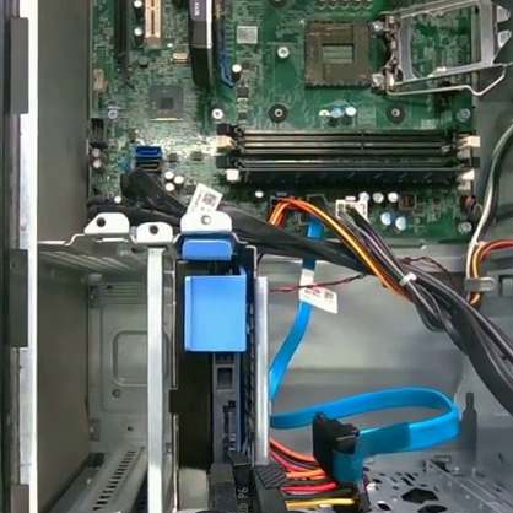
Query: Would you mind estimating how wide the small square chip at pixel (165, 98) is in mm? Reply in plain English.
Result: roughly 21 millimetres
Query: Camera distance of the small square chip at pixel (165, 98) in mm? Reply in plain English.
Result: It's roughly 308 millimetres from the lens.
